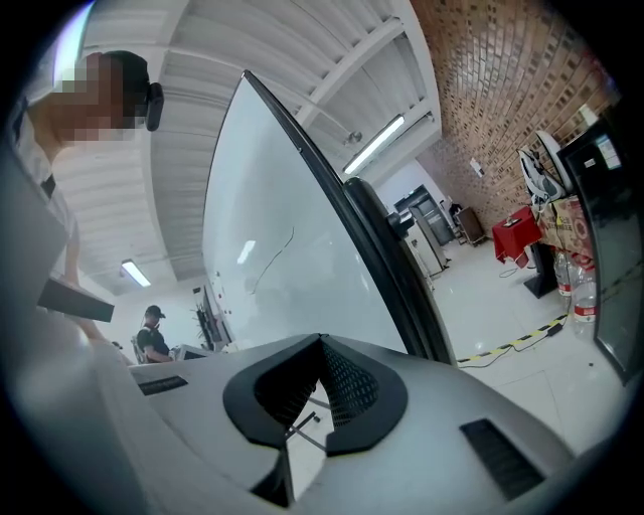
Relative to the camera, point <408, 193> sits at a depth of 394.9 cm.
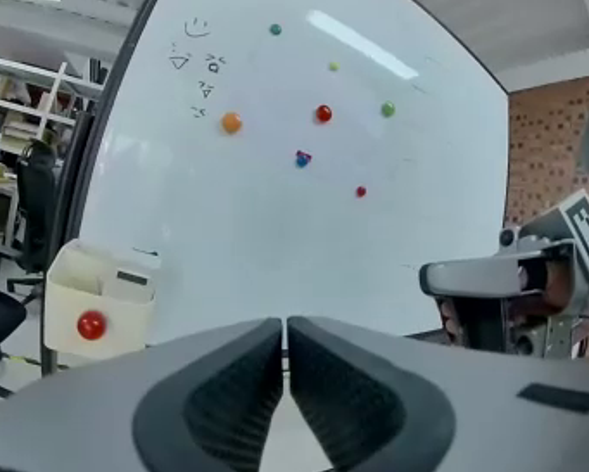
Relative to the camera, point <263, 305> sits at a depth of 44.0 cm.
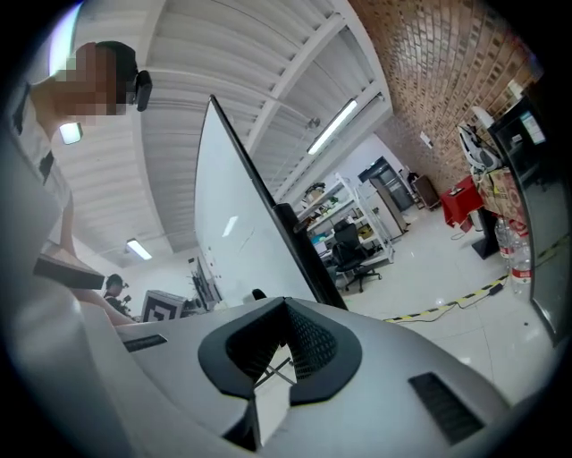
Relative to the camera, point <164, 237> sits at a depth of 257.2 cm.
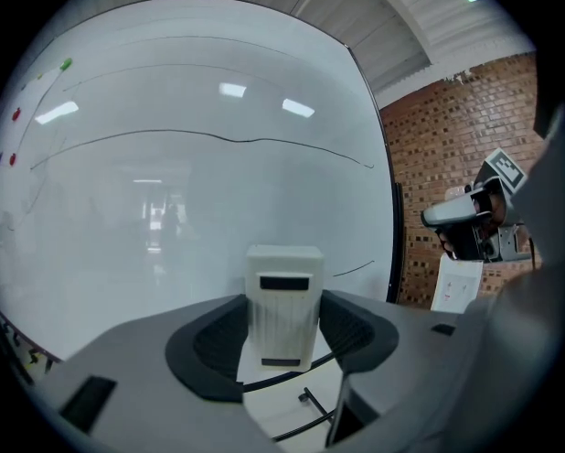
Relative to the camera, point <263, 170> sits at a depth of 13.4 cm.
